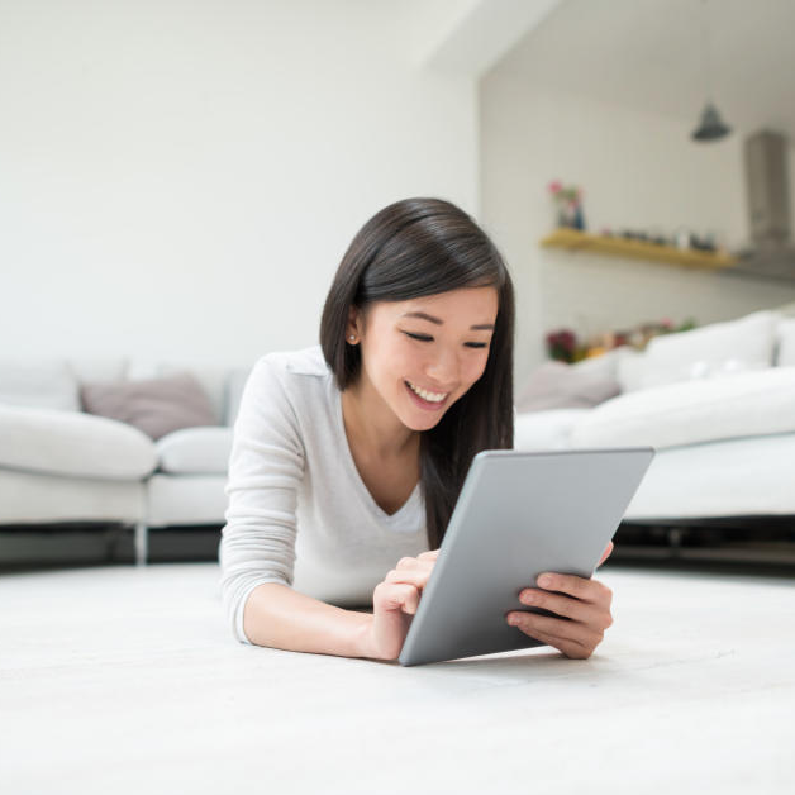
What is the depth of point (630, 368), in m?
3.683
